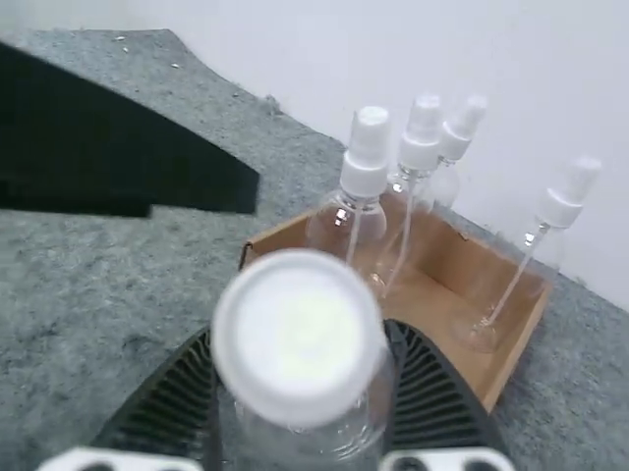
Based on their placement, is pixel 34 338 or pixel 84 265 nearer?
pixel 34 338

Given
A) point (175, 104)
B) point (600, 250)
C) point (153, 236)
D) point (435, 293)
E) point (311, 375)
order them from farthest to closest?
point (175, 104) > point (600, 250) > point (435, 293) > point (153, 236) > point (311, 375)

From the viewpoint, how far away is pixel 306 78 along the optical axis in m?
0.656

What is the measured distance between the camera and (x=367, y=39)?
0.576 m

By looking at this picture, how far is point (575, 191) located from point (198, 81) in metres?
0.563

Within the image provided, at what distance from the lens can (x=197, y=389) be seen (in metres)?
0.099

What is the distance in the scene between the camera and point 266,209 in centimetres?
46.1

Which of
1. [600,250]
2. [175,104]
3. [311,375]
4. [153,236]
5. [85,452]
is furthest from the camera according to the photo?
[175,104]

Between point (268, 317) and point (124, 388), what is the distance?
141mm

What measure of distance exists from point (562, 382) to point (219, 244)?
0.918 ft

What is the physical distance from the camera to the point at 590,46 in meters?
0.437

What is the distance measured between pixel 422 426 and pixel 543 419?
27.6 centimetres

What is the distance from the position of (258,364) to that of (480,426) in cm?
5.2

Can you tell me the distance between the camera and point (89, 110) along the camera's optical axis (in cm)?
8.2

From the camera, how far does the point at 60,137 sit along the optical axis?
8.1 centimetres

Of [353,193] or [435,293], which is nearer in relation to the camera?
[353,193]

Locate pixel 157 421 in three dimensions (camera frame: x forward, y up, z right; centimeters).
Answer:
(8.6, -3.6, -3.2)

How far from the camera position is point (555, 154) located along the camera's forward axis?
49.0 cm

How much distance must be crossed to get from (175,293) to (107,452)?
20.0cm

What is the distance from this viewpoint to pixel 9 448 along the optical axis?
0.182 meters

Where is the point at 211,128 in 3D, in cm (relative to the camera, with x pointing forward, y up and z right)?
(56.6, 13.9, -14.3)

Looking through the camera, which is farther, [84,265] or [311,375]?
[84,265]

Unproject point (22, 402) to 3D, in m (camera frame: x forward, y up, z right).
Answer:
(0.198, -0.075, -0.135)
